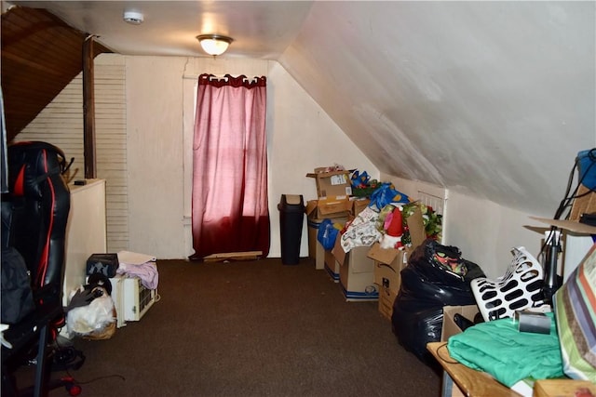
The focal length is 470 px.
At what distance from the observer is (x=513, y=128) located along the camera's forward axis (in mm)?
2061

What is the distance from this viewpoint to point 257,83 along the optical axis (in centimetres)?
505

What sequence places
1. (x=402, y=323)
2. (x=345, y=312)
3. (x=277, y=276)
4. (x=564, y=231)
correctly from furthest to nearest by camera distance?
1. (x=277, y=276)
2. (x=345, y=312)
3. (x=402, y=323)
4. (x=564, y=231)

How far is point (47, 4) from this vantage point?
3.14m

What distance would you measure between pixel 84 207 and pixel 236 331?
142cm

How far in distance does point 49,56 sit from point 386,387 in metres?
3.78

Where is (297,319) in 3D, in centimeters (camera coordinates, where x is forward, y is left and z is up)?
(358, 0, -92)

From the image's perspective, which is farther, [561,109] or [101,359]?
[101,359]

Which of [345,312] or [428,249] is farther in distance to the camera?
[345,312]

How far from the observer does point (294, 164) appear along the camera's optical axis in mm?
5355

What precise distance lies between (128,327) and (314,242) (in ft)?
7.27

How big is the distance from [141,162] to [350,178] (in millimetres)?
2285

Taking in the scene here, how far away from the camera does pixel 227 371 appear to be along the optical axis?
110 inches

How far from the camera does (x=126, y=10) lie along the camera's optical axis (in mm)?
3266

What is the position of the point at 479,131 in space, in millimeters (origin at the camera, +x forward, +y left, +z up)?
(2357, -904, 335)

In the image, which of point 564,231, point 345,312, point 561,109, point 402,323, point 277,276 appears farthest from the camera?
point 277,276

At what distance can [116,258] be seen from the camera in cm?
349

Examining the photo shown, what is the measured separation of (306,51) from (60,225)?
242cm

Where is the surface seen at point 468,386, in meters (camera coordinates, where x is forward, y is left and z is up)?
(1.36, -0.49, -0.54)

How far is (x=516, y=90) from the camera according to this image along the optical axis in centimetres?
181

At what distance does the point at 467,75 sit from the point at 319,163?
3.39 meters

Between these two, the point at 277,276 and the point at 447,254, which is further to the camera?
the point at 277,276

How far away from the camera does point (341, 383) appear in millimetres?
2664
